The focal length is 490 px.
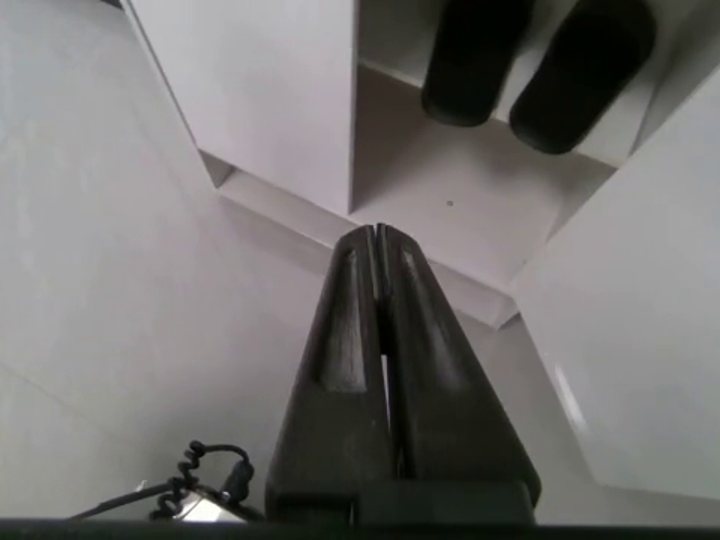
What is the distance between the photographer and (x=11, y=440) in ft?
2.589

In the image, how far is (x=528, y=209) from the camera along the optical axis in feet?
2.410

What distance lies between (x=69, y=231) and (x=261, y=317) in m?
0.404

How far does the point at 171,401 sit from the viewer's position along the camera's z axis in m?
0.801

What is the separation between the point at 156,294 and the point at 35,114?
0.500 m

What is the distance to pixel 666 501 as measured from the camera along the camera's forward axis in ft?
2.387

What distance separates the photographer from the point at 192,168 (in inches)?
36.44

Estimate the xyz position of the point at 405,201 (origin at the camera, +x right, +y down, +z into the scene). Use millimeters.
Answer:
(67, -104, 742)

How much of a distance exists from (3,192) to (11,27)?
1.396ft

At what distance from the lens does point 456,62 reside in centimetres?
53.2

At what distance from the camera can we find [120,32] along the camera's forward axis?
1023mm

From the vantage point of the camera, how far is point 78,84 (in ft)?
3.268

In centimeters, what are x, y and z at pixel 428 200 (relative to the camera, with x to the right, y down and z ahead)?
(10.0, -10.6, 74.2)

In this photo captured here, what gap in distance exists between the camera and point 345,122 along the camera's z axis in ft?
1.844

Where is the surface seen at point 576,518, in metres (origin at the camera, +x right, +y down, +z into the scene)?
(0.316, 0.363, 0.727)

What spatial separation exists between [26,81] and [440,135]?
0.887 meters

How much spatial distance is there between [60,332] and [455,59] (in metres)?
0.773

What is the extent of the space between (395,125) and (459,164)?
0.122 metres

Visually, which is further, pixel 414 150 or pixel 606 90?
pixel 414 150

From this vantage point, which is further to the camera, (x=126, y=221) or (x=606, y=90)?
(x=126, y=221)

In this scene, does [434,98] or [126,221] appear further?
[126,221]
